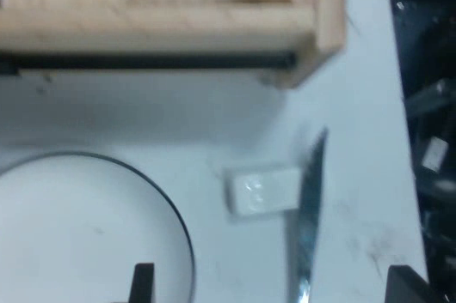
Tell me how wide the white rest block is. (Unit: centimeters) Roughly is fine. Just the number.
3
Looking at this picture, how long is the white rest block? (Unit: centimeters) Roughly is fine. Just the number.
5
Measure the straight-line distance from the plate @ [47, 242] to the knife @ [307, 222]. (Unit: centimeters) Roughly is fine. Just the number.
19
